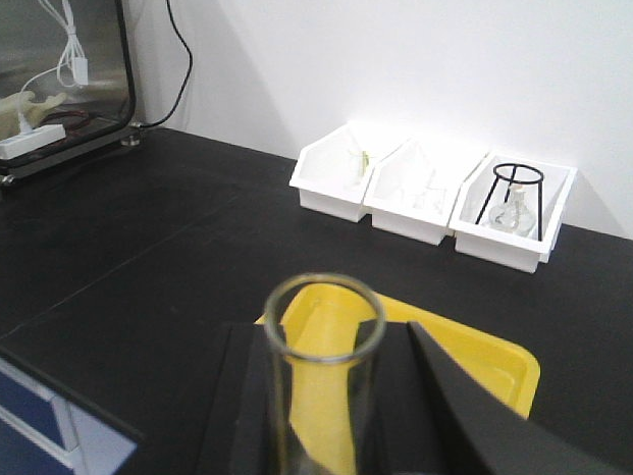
Find the depth of point <212, 124>. Use m. Digits only.
Answer: 1.345
Depth-wise, which is further back, point <357, 358> or point <221, 55>?
Answer: point <221, 55>
What is the depth value of point <222, 200> in m? Digits only.
Answer: 1.049
Estimate depth: point <202, 438>. Use m. Digits only.
Answer: 0.082
Please estimate how far point <222, 200> lies from point <196, 434>. Use m. Digits only.
Answer: 0.988
Is point <196, 434> less than 0.17m from the camera? Yes or no?
Answer: Yes.
Is point <495, 135> less than 0.8m away from where the picture was taken? Yes or no?
Answer: No.
